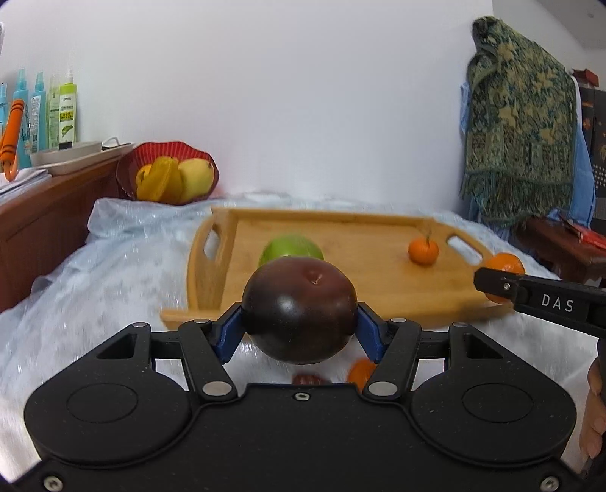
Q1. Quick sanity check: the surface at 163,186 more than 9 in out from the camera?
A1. Yes

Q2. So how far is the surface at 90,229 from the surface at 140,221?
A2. About 8.5 cm

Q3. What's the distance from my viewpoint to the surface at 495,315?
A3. About 24.4 cm

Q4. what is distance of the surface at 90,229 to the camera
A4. About 34.5 cm

